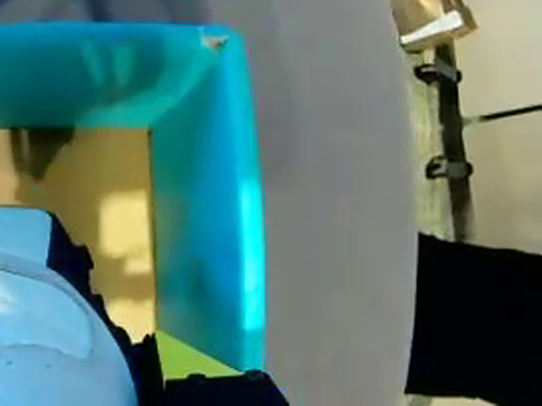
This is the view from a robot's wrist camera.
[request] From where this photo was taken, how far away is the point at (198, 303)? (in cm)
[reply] Roughly 18.7 cm.
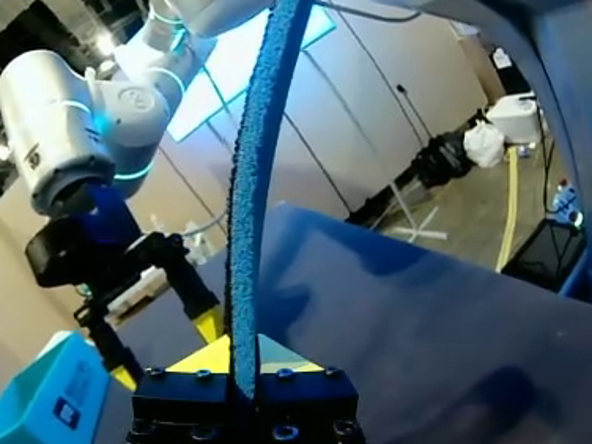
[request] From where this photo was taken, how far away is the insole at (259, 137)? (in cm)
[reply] Roughly 6.8 cm.
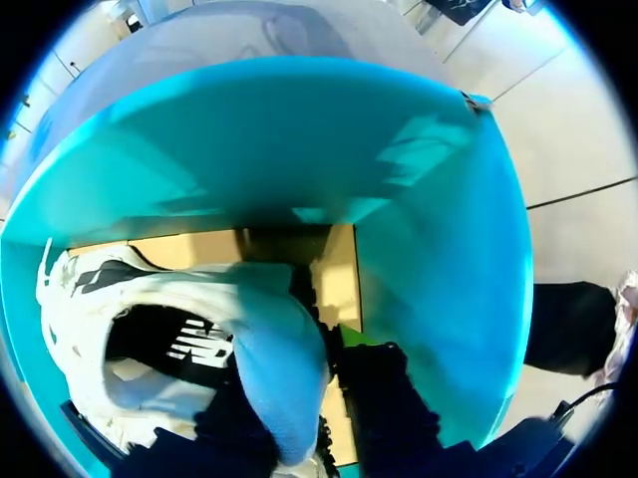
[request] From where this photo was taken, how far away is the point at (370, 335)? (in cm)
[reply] Roughly 14.4 cm.
